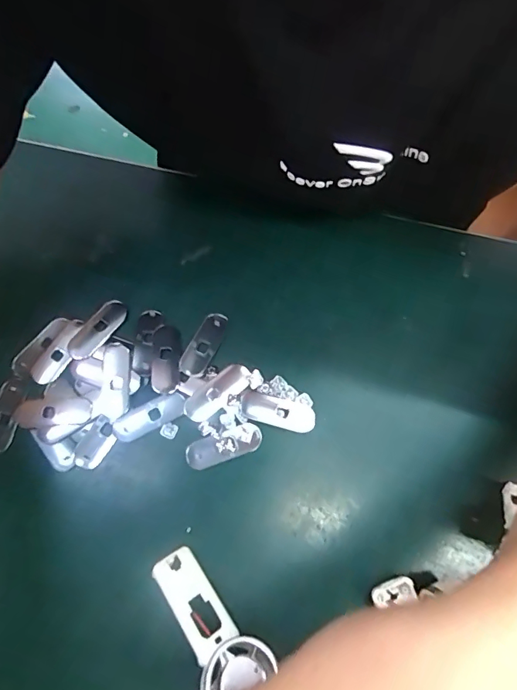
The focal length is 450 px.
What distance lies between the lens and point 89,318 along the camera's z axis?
0.323 m

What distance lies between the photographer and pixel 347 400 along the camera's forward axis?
31.2 centimetres

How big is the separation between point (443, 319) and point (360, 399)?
0.087m

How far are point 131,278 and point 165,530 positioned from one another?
0.181m

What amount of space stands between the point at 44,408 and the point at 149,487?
0.295 ft

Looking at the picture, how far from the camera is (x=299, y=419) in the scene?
0.981 ft

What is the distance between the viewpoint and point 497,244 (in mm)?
340

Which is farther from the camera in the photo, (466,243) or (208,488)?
(466,243)

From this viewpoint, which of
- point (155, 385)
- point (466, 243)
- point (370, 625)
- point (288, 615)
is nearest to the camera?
point (370, 625)

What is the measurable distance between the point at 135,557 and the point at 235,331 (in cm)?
15.9

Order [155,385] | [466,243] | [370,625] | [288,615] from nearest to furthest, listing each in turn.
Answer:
[370,625] < [288,615] < [155,385] < [466,243]

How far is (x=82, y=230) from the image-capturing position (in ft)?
1.115

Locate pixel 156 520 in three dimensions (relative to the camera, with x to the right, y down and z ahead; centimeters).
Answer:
(-6.4, 11.0, 28.1)

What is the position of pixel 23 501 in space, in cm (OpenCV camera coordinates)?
(-14.9, 9.9, 28.2)

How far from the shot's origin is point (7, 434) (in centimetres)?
29.7

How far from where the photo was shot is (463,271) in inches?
13.26

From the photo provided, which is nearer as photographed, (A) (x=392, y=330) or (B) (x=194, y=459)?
(B) (x=194, y=459)

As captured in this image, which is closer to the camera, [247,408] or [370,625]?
[370,625]

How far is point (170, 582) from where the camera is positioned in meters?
0.254

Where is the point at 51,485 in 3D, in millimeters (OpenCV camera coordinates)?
(-133, 90, 286)

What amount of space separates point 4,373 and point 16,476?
70 mm

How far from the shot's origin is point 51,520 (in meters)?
0.280

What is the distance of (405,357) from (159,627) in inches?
9.33
